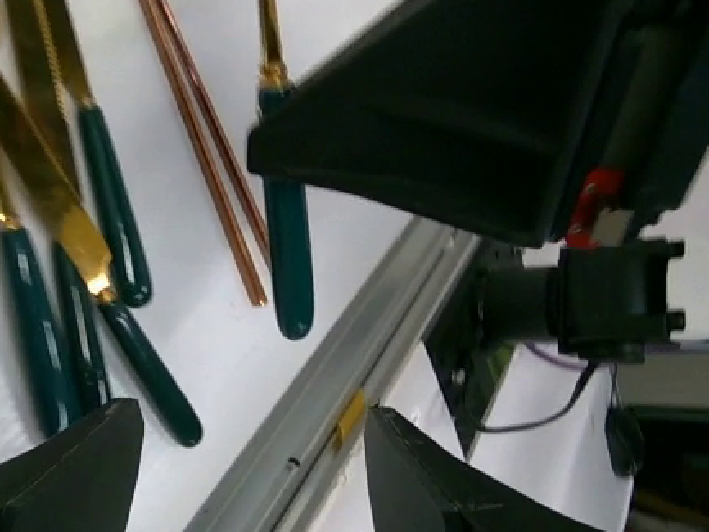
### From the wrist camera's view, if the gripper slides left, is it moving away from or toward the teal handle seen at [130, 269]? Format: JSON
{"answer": "toward"}

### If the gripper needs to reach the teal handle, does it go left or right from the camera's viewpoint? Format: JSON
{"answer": "left"}

